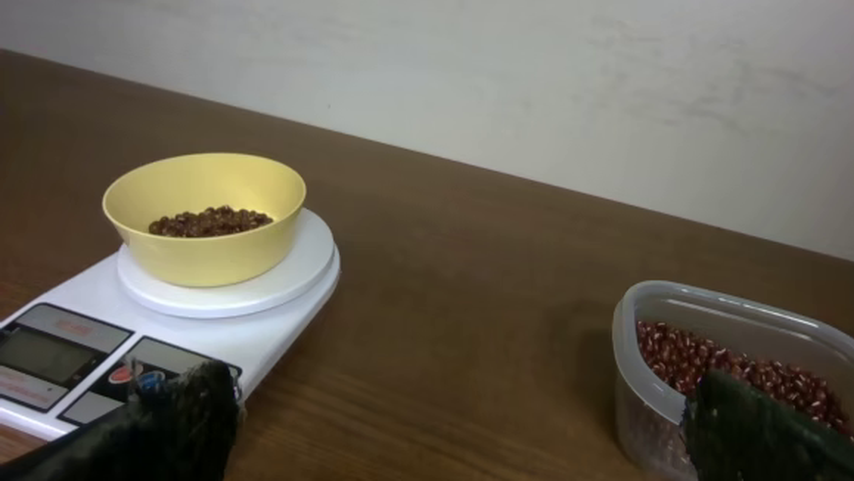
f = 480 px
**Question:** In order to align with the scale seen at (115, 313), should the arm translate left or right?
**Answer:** left

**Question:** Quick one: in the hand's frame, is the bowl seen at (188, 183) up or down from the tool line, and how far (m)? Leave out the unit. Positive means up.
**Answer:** -0.06

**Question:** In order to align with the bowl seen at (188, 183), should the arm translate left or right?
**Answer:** left

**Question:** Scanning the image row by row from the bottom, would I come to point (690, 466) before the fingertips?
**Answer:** yes

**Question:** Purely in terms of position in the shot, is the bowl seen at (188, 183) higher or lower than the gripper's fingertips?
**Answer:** higher

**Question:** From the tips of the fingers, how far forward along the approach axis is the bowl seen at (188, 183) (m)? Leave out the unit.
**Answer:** 0.26

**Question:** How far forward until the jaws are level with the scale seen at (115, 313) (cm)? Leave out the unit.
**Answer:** 17

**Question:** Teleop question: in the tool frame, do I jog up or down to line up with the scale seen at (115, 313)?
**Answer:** down

